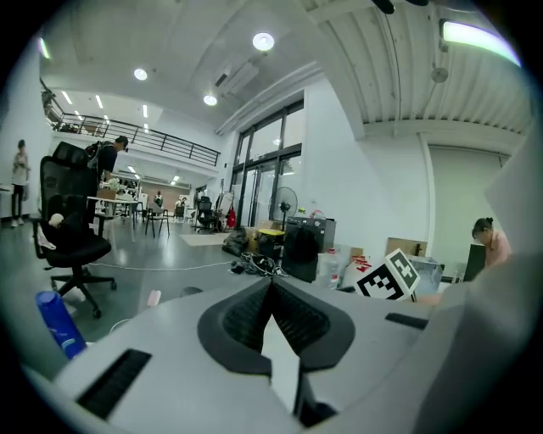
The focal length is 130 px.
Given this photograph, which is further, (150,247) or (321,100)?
(321,100)

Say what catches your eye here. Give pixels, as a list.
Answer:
- blue bottle [59, 322]

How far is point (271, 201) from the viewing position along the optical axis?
3.621 metres

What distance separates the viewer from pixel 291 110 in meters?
3.555

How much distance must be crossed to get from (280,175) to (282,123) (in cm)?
181.9

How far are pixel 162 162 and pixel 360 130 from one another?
6.458m

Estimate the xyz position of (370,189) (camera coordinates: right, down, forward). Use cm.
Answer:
(167.7, -41.3, 180.5)

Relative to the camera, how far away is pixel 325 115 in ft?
7.908

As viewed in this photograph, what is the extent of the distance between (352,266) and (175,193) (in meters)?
8.542

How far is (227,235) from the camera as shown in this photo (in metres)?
4.008

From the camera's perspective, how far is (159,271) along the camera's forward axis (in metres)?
1.191

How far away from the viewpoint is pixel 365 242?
5.902 ft

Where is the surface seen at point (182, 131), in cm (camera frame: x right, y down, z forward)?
(-390.6, -373.8, 459.1)

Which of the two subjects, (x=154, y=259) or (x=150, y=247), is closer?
(x=154, y=259)

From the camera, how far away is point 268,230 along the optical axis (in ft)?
7.765

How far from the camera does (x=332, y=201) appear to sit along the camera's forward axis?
2.265 meters

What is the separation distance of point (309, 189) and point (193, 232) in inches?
137.34

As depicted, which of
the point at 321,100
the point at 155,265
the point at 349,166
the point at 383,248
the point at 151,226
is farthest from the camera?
the point at 151,226
